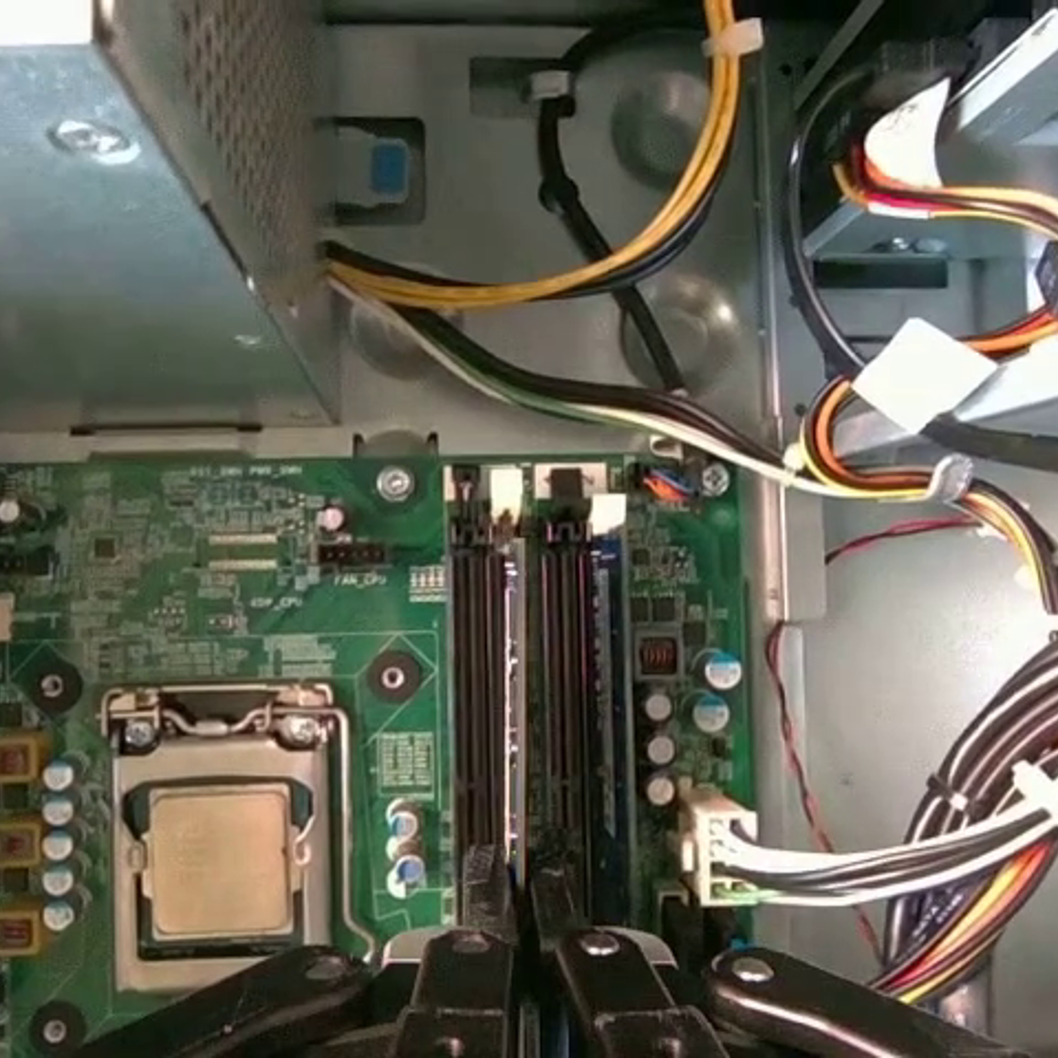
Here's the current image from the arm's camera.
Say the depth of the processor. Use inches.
Roughly 7.4in.
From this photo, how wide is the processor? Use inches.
Roughly 1.2in.
